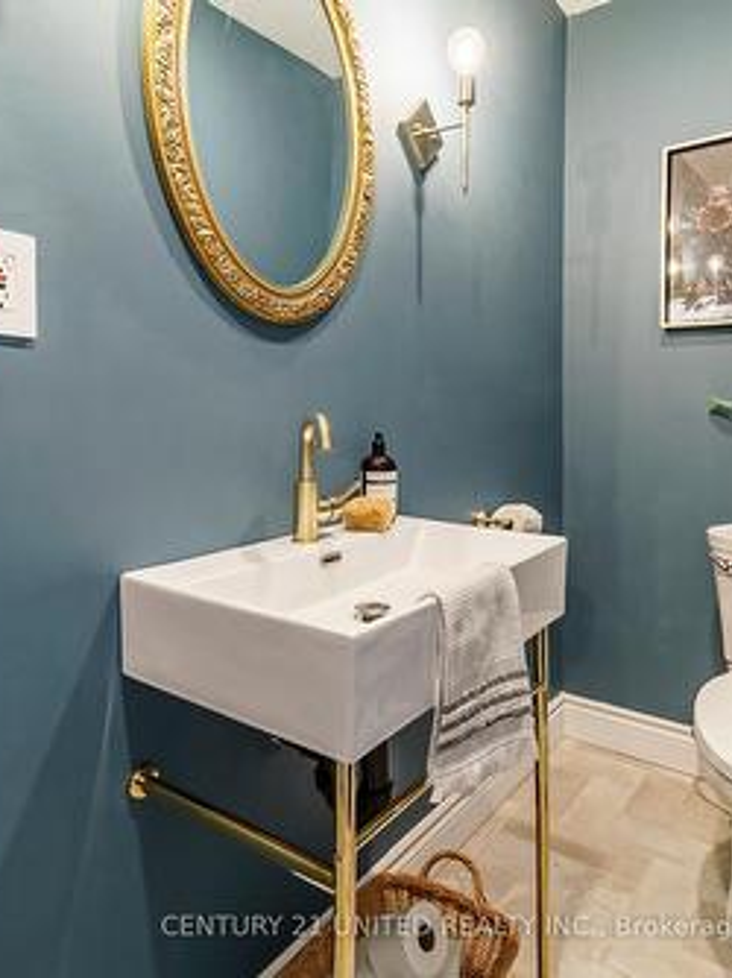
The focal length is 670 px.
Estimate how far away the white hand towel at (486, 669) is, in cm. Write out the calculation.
Edge pixels: (479, 566), (472, 790)
True size: about 31.4 cm
Size in the image = sqrt((479 - 472)^2 + (790 - 566)^2) = 224 px
Distance from the camera = focal length * true size / size in the image = 670 * 31.4 / 224 = 93.9 cm
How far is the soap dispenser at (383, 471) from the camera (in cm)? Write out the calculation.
Edge pixels: (376, 430), (397, 510)
True size: about 16.7 cm
Size in the image = sqrt((397 - 376)^2 + (510 - 430)^2) = 83 px
Distance from the camera = focal length * true size / size in the image = 670 * 16.7 / 83 = 134.8 cm
